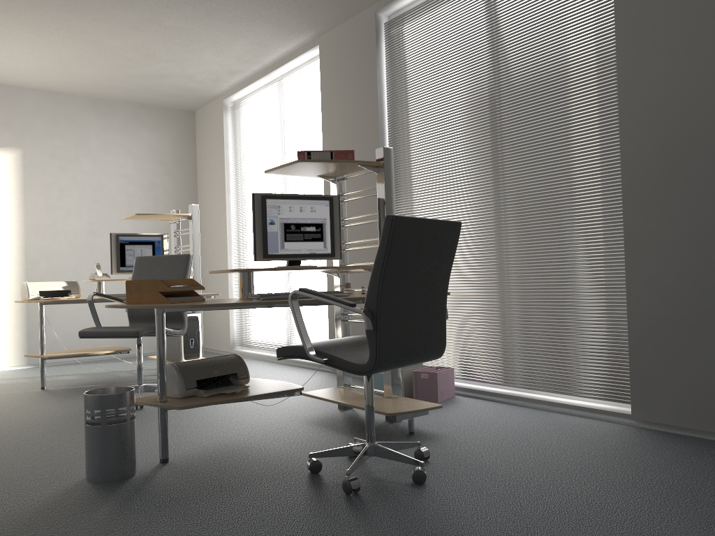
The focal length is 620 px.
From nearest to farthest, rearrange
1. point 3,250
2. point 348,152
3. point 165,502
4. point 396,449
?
point 165,502, point 396,449, point 348,152, point 3,250

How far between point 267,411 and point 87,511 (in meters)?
1.70

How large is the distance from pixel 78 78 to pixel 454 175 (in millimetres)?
4328

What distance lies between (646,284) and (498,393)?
48.0 inches

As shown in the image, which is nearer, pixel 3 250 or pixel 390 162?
pixel 390 162

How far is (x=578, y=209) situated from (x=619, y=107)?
60 cm

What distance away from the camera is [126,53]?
18.9 feet

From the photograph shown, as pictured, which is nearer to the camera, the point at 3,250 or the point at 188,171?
the point at 3,250

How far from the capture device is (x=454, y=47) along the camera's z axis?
4.32 m

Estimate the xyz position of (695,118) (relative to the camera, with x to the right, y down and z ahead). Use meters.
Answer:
(1.63, -0.72, 2.98)

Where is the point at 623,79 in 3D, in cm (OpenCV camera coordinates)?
(141, -99, 327)

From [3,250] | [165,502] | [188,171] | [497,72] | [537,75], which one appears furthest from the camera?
[188,171]

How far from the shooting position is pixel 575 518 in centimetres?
204

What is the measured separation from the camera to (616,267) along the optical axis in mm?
3392

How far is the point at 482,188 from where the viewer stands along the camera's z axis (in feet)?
13.6

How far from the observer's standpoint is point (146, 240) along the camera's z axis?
573 cm

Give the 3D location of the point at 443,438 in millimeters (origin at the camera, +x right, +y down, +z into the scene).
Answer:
(433, 857, 3109)

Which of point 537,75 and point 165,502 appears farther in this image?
point 537,75

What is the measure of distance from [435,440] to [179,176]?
5.60 m

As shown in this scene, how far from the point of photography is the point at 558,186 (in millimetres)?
3675

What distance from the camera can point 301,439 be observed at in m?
3.19

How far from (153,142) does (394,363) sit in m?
5.99

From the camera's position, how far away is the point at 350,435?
3227 mm
